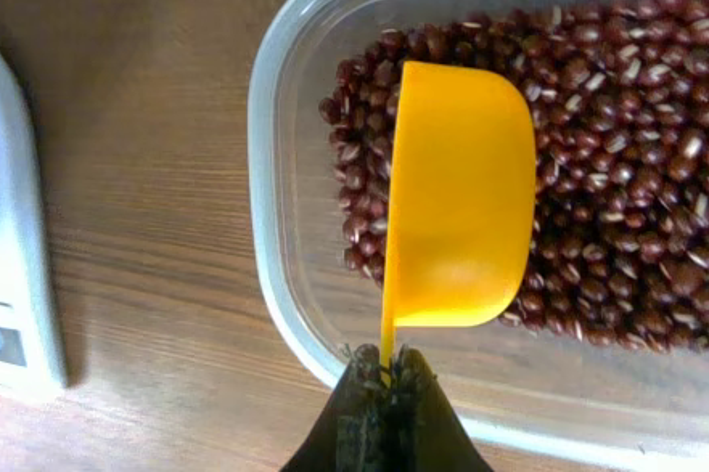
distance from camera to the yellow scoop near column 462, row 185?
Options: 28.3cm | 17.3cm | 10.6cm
10.6cm
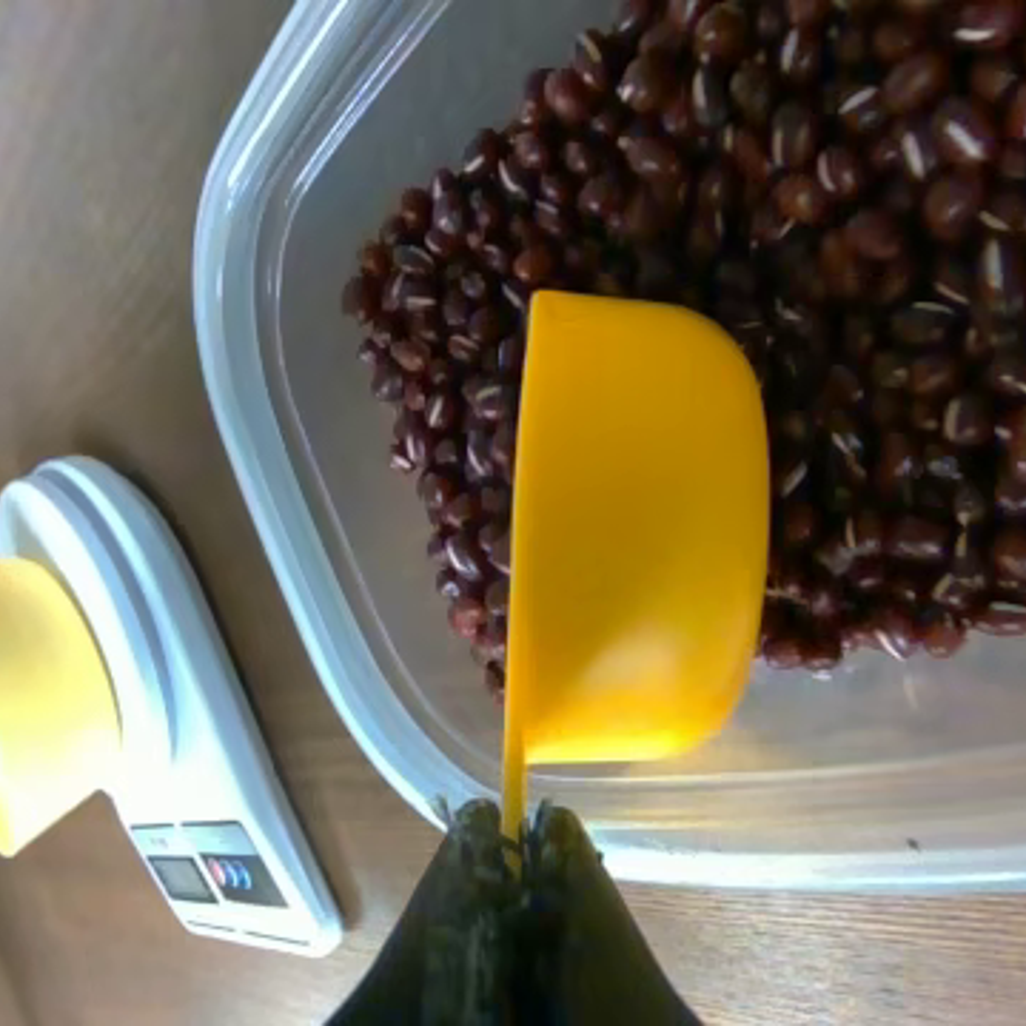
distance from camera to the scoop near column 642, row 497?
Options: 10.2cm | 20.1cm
10.2cm
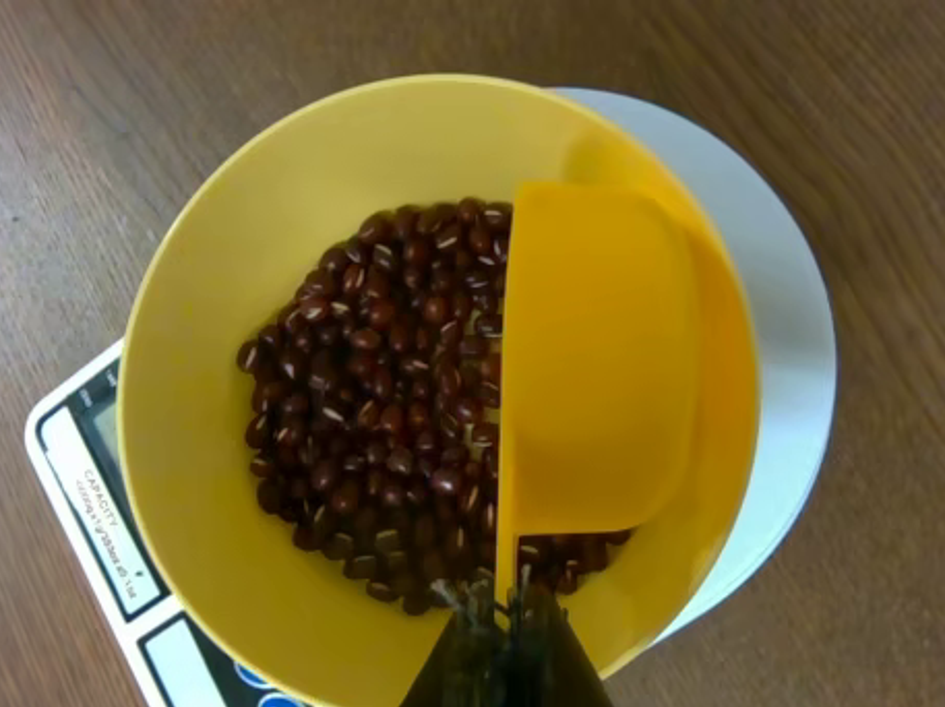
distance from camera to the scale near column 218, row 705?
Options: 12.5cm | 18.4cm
18.4cm
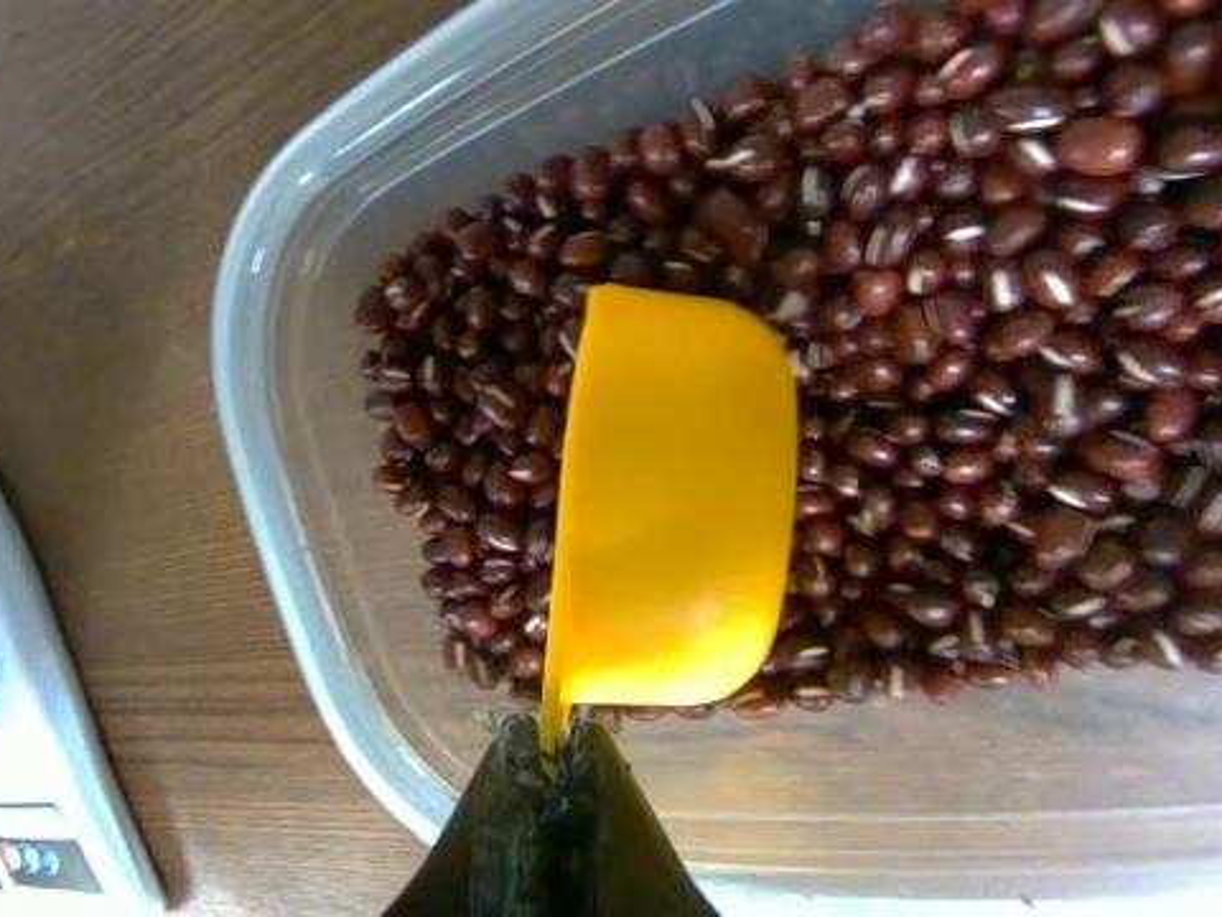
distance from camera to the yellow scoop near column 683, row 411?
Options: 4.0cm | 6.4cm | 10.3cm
10.3cm
